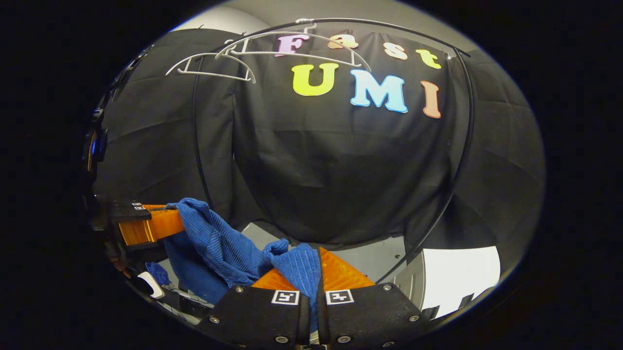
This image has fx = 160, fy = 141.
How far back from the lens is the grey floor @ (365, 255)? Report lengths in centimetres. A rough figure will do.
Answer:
I'd say 103 centimetres.
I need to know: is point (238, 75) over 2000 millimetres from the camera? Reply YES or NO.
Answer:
NO
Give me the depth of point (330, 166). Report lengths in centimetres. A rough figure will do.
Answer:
It's about 90 centimetres away.
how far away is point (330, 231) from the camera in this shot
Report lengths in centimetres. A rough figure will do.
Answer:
It's roughly 107 centimetres from the lens.
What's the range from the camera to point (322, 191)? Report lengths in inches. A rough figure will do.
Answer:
Around 38 inches.
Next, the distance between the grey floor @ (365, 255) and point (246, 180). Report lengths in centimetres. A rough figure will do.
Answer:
My estimate is 112 centimetres.
